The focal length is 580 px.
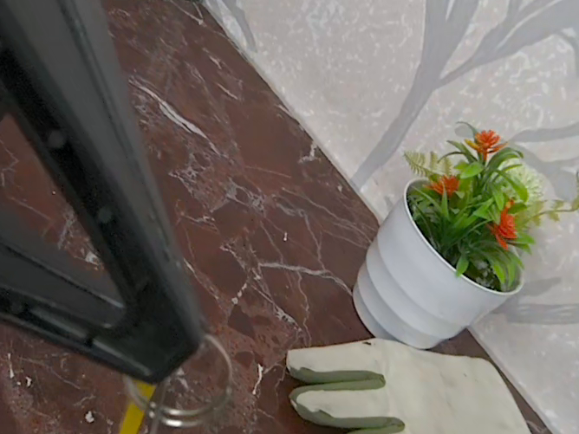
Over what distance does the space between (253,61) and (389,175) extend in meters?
0.244

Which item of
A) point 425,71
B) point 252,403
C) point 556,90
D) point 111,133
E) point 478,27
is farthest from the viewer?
point 425,71

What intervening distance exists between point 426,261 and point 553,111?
0.791 ft

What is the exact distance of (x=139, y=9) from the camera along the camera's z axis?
2.428ft

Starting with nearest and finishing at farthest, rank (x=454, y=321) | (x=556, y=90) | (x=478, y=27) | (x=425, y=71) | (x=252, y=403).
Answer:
(x=252, y=403)
(x=454, y=321)
(x=556, y=90)
(x=478, y=27)
(x=425, y=71)

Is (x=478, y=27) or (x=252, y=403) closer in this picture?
(x=252, y=403)

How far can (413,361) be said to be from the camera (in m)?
0.517

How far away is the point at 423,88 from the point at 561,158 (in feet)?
0.567

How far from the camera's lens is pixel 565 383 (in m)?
0.624

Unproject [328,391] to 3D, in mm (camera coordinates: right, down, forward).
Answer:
(30, 126, 448)

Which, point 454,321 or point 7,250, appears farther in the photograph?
point 454,321

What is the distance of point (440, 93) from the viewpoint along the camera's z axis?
67.8 centimetres

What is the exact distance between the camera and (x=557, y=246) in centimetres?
61.5

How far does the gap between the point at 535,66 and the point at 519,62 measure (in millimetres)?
17

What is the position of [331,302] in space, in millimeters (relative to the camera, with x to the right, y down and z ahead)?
(39, 77, 554)

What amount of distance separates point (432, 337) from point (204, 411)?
8.93 inches

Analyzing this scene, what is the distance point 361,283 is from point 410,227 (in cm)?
9.1

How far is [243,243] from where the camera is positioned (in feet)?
1.795

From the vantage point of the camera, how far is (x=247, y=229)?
0.564m

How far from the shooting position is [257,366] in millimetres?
458

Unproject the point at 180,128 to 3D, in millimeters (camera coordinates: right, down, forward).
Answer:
(-115, -86, 618)

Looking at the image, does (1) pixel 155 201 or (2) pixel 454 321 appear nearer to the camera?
(1) pixel 155 201

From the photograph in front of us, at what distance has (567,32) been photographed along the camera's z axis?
584 mm
